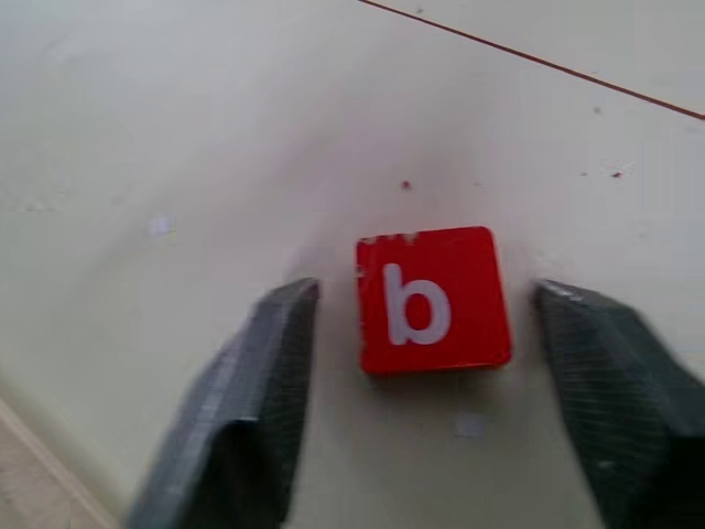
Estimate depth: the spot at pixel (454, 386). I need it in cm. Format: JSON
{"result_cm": 9.9}
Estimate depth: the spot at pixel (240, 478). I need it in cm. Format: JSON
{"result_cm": 6.2}
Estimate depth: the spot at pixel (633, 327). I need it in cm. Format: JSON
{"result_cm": 7.2}
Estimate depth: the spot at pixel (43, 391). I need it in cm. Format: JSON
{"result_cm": 10.8}
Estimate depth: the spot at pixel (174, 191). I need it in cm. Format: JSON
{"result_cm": 13.2}
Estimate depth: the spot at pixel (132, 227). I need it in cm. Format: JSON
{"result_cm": 12.9}
